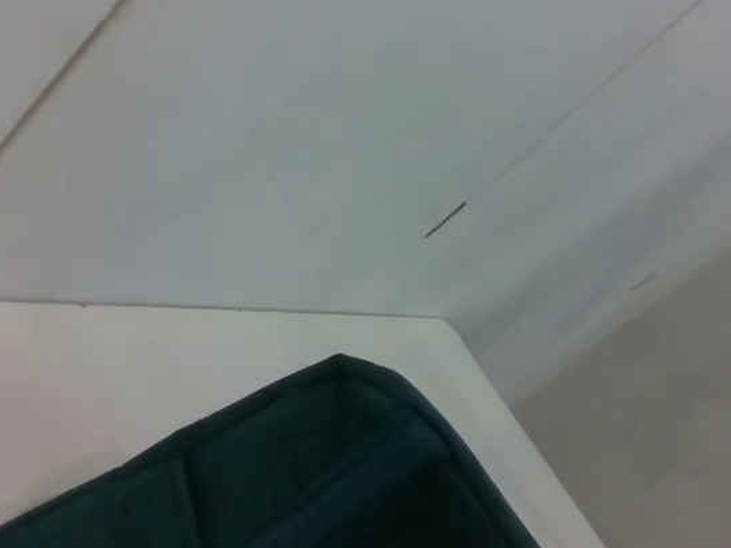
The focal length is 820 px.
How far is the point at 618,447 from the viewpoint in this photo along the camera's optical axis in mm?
1528

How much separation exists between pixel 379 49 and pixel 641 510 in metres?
1.334

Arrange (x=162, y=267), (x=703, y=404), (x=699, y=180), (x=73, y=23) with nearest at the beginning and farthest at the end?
(x=73, y=23)
(x=162, y=267)
(x=699, y=180)
(x=703, y=404)

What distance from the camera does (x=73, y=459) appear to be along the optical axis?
1.277ft

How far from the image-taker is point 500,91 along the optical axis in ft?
1.617

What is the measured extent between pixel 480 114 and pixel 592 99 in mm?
113

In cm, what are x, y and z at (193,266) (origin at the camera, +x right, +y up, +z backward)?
(-10.1, 0.4, -48.6)

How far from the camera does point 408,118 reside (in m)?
0.463

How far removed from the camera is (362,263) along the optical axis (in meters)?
0.614

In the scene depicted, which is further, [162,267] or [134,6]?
[162,267]

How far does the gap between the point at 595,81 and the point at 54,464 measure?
40.4 centimetres

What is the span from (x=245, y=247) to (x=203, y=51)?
0.588 feet

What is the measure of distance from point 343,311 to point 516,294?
1.006 ft

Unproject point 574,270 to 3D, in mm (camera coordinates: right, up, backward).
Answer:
(245, 4, -963)

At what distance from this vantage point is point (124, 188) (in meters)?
0.384

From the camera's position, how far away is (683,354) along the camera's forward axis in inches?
58.53

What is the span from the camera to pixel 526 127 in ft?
1.820

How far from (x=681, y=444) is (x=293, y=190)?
123.3cm

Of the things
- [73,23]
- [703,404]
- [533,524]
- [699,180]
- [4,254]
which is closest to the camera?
[73,23]

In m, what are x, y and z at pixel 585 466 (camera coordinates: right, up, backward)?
(0.411, -0.360, -1.551)

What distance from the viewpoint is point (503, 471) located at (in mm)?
740

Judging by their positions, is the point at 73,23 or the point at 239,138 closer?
the point at 73,23
